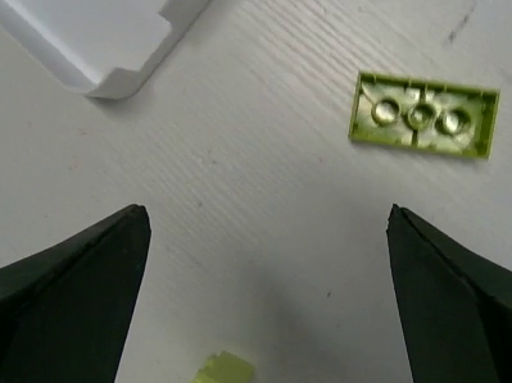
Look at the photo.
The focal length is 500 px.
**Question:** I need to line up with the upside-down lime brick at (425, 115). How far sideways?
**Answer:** 6.8 cm to the right to line up with the upside-down lime brick at (425, 115).

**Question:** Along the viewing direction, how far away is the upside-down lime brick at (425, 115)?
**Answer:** Somewhere near 23.1 cm.

